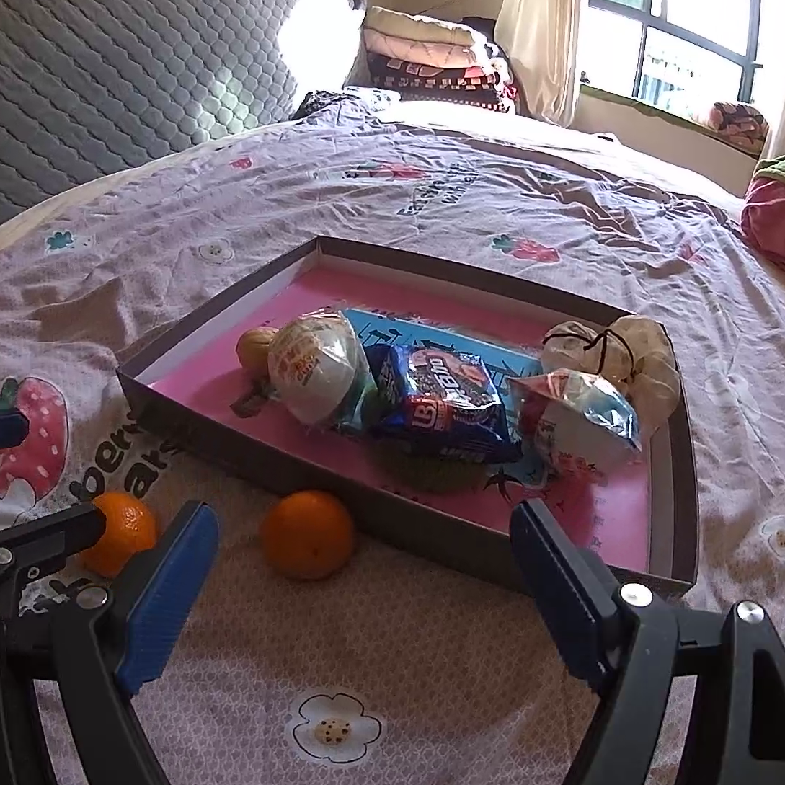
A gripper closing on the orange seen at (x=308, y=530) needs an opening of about 0.038 metres.
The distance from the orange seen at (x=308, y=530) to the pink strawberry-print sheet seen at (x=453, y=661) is 0.078 metres.
